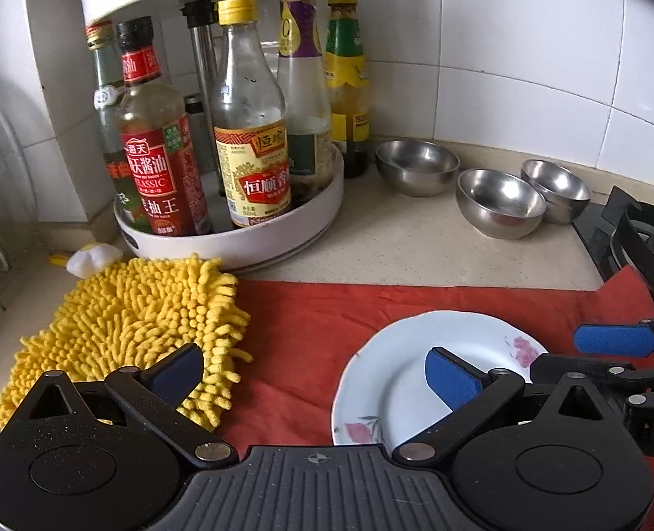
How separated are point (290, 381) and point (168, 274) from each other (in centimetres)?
15.6

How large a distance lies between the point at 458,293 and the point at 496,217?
0.10m

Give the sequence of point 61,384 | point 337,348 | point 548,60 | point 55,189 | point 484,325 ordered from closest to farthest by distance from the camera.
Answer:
point 61,384 < point 484,325 < point 337,348 < point 55,189 < point 548,60

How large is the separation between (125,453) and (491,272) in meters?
0.36

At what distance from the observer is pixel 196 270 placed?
29.4 centimetres

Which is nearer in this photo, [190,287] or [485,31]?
[190,287]

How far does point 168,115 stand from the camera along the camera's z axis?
245 mm

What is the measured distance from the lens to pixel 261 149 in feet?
0.88

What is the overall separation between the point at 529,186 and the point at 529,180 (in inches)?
0.50

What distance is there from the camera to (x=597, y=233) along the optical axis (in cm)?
38.3

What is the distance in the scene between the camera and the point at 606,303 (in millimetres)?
284

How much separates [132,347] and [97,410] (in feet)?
0.70

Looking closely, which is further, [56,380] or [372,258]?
[372,258]

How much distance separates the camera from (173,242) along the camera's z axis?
0.30 m

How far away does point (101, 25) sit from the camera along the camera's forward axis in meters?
0.21

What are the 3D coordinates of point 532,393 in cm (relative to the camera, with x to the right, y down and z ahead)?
(6.0, 3.7, 8.3)

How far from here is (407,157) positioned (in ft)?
1.53

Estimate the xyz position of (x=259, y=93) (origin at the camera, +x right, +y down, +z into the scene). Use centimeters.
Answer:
(-5.3, -13.7, 24.7)

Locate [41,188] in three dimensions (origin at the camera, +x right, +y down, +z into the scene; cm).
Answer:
(-38.0, -10.4, 33.6)

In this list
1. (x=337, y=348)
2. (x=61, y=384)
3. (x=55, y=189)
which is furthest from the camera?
(x=55, y=189)

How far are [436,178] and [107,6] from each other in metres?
0.40

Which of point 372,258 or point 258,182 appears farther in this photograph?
point 372,258

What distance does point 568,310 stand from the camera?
28.4cm
